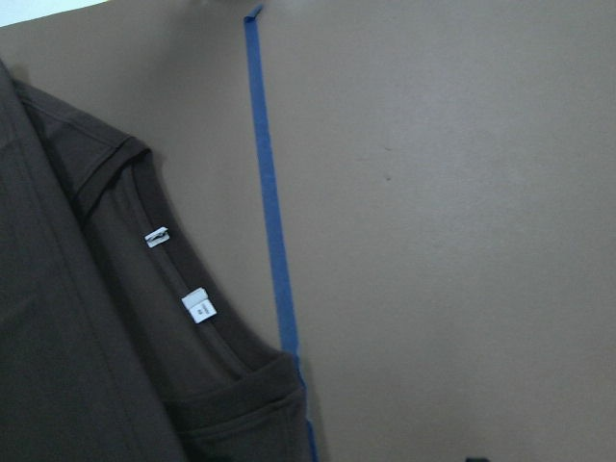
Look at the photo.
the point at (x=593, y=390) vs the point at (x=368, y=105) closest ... The point at (x=593, y=390).
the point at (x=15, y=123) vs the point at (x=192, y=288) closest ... The point at (x=192, y=288).
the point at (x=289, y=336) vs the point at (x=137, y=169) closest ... The point at (x=289, y=336).
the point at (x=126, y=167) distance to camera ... 299 millimeters.
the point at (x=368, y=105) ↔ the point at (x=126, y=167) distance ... 167 millimeters.
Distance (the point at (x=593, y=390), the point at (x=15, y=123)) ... 405 millimeters.
